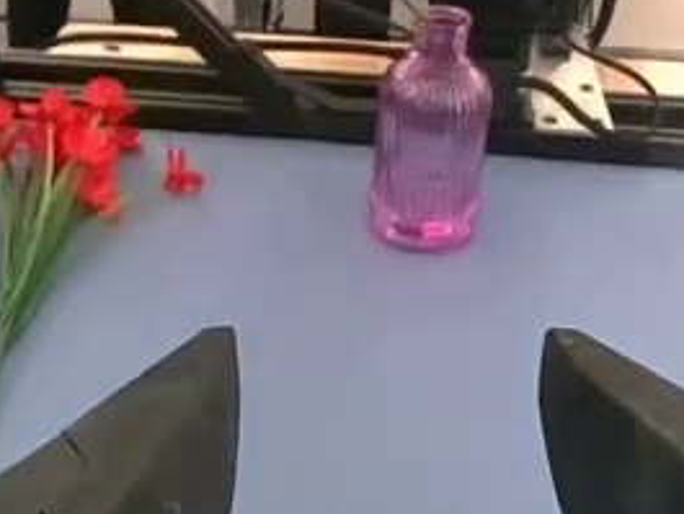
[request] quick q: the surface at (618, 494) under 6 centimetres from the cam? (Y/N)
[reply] N.
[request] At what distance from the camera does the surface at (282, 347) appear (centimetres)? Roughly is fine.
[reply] Maybe 40 centimetres.
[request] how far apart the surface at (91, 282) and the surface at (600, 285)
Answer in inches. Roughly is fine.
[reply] Best guess: 11 inches.
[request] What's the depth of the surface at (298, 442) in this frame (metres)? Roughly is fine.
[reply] Approximately 0.36 metres.
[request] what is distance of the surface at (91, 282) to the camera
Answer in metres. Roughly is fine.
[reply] About 0.44 metres.
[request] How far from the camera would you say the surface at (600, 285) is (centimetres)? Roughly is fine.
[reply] 45 centimetres.
